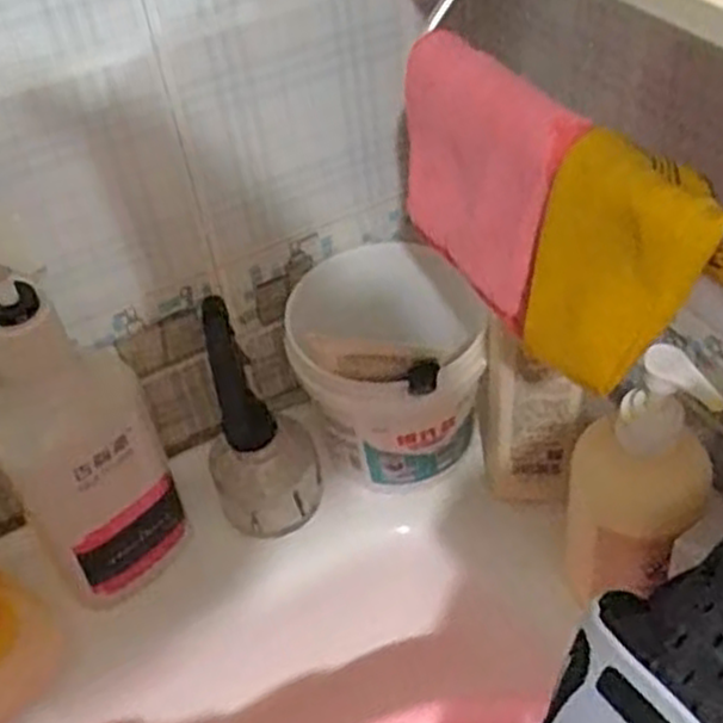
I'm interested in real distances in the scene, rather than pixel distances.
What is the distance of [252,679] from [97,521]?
0.538 feet

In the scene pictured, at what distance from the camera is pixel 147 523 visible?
546 millimetres

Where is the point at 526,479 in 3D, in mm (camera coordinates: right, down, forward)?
(104, 74, 566)

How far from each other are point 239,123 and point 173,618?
1.008 feet

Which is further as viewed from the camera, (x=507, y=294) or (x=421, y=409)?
(x=421, y=409)

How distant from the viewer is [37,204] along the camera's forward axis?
0.491 m

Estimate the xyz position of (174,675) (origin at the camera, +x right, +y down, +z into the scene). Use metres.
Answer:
(-0.117, 0.197, 0.574)

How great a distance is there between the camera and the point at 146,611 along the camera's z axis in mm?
576

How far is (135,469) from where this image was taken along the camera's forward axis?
0.509m

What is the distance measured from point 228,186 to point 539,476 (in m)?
0.259

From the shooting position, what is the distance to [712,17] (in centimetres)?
25.6

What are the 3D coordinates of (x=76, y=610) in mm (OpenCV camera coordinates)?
(-176, 154, 567)

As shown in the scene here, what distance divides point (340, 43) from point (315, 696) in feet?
1.362

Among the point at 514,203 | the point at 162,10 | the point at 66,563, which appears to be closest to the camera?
the point at 514,203

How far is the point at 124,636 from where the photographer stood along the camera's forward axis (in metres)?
0.569

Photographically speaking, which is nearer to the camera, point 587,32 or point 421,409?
point 587,32

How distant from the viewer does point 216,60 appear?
1.582ft

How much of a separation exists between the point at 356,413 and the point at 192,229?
147 mm

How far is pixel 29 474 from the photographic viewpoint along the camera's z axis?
477 mm

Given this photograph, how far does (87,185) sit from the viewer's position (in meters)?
0.498

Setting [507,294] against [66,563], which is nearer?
[507,294]

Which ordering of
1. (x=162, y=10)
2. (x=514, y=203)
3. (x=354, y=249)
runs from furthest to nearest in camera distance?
1. (x=354, y=249)
2. (x=162, y=10)
3. (x=514, y=203)
